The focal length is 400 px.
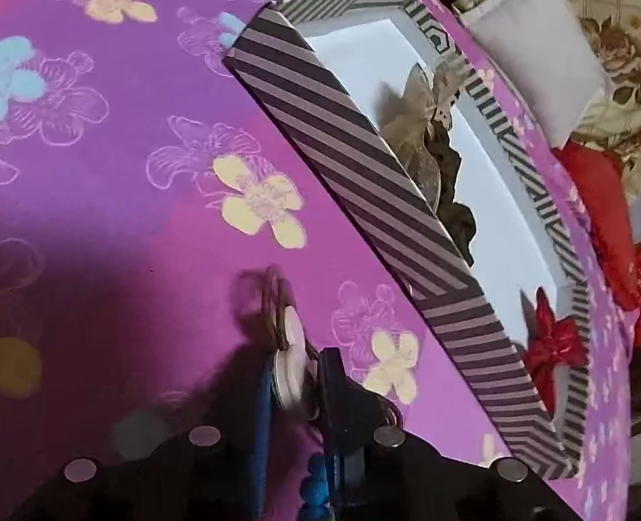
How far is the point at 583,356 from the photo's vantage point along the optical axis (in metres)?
0.285

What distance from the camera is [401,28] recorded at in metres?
0.313

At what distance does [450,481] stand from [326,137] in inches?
5.37

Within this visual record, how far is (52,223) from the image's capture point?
97 millimetres

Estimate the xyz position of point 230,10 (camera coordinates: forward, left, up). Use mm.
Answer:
(180, 45, 132)

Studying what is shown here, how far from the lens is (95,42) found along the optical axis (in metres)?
0.122

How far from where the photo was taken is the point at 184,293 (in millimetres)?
120

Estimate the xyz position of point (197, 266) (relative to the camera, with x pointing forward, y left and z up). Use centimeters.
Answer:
(12.6, 4.0, -0.2)

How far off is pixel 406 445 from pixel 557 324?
279 millimetres

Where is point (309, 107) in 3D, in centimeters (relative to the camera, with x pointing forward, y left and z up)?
(15.8, 0.4, 6.3)

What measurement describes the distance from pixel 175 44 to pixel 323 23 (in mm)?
97

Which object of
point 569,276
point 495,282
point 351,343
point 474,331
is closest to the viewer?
point 351,343

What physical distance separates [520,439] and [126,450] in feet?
0.728

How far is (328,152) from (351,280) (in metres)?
0.056

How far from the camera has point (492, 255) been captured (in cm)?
28.0

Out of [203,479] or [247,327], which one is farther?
[247,327]

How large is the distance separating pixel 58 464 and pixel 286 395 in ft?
0.221

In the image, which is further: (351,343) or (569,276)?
(569,276)

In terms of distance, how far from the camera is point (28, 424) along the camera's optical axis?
76 mm

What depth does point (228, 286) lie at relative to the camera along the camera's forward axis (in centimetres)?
13.2

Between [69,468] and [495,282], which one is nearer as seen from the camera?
[69,468]

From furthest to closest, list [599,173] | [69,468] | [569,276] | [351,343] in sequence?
1. [599,173]
2. [569,276]
3. [351,343]
4. [69,468]

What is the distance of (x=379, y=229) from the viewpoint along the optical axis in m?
0.178
